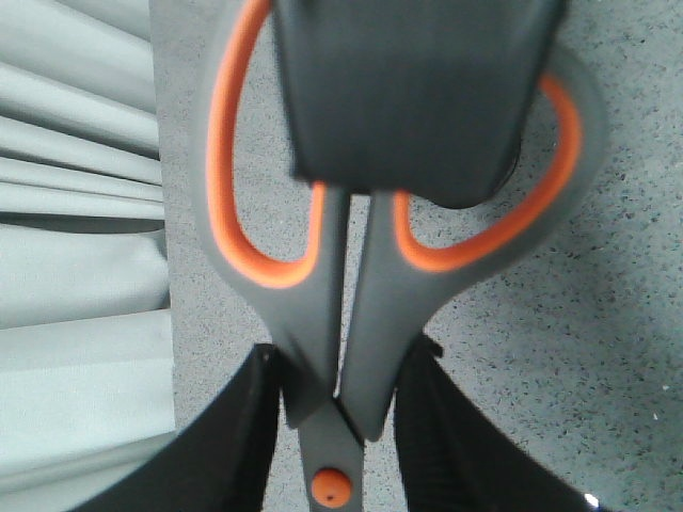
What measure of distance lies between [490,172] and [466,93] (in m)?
0.012

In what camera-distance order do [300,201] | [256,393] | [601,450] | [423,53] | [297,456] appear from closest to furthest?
[423,53] < [256,393] < [601,450] < [297,456] < [300,201]

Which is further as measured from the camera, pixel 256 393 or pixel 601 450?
pixel 601 450

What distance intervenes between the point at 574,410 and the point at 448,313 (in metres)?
0.094

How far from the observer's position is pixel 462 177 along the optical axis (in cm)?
7.5

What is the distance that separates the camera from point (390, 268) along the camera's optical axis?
0.319 feet

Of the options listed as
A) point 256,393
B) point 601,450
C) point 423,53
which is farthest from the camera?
point 601,450

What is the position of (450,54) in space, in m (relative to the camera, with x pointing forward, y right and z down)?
(0.066, 0.014, -0.023)

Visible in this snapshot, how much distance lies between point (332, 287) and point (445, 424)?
3.2cm

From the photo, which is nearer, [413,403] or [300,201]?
[413,403]

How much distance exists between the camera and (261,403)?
8.7 cm

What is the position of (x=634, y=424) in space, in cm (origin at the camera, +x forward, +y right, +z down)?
(27.3, 15.0, 9.7)

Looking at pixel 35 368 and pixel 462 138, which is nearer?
pixel 462 138

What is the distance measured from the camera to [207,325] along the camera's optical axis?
527 mm

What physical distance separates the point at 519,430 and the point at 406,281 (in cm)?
25.4

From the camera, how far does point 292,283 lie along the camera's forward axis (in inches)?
3.94

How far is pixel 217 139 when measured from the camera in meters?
0.097

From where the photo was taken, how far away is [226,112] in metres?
0.097

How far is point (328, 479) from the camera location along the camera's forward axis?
0.119 m

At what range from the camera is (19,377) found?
0.439 metres

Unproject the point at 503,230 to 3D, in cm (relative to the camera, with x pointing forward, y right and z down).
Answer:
(10.1, 3.1, -0.1)

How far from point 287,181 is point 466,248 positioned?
395 millimetres

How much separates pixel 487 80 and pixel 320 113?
0.073 feet
